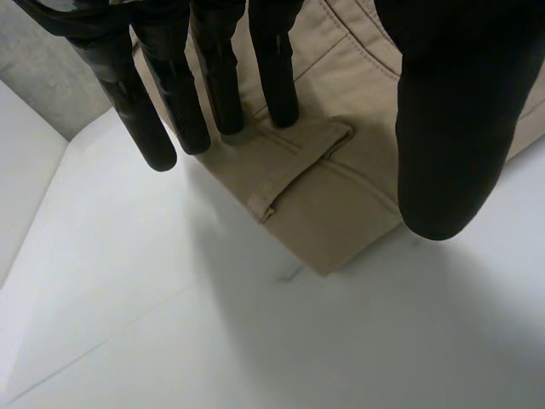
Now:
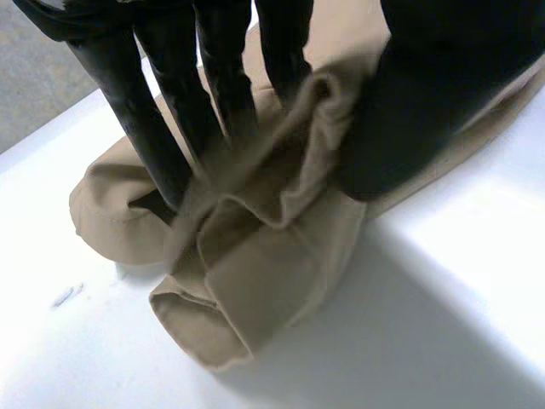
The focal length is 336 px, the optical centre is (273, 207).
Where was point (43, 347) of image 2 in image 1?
[293, 348]
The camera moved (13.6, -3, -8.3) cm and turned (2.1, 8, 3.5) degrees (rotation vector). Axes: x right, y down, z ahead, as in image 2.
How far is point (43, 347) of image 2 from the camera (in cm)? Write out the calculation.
Same point in image 1: (293, 348)
Lens distortion: small
Without the rotation = (293, 348) rotated by (-2.1, -8, -3.5) degrees = (255, 363)
Parallax in x = 255 − 43 = 212 px
Pixels from centre = 255 − 273 = -18 px
Depth = (focal length × move right − pixels from centre × move ahead) ÷ parallax = (336 × 13.6 − (-18) × (-8.3)) ÷ 212 = (4569.6 − 149.4) ÷ 212 = 4420.2 ÷ 212 = 20.8 cm
